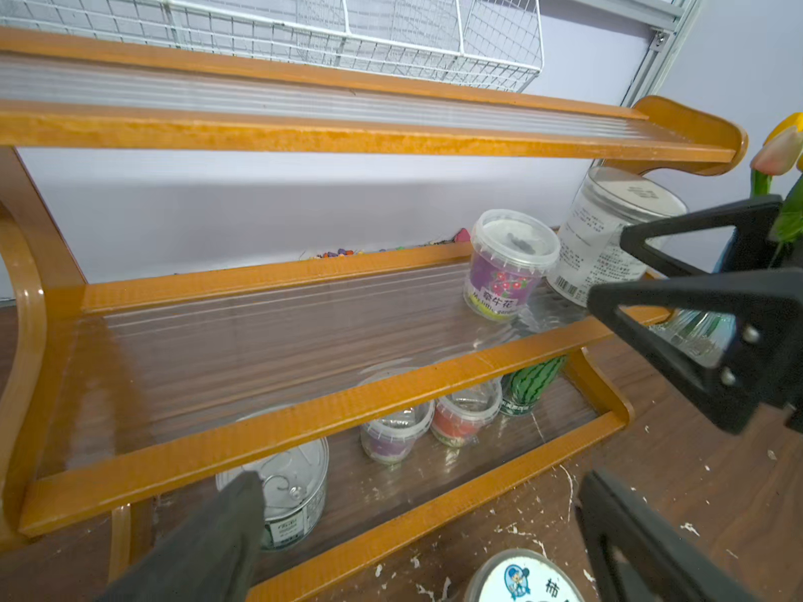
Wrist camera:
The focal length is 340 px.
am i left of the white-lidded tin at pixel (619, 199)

Yes.

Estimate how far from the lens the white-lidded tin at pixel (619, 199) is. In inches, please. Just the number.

10.4

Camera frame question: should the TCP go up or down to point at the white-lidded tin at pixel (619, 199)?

up

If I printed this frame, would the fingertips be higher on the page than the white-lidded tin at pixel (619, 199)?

No.

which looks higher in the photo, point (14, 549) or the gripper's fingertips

The gripper's fingertips.

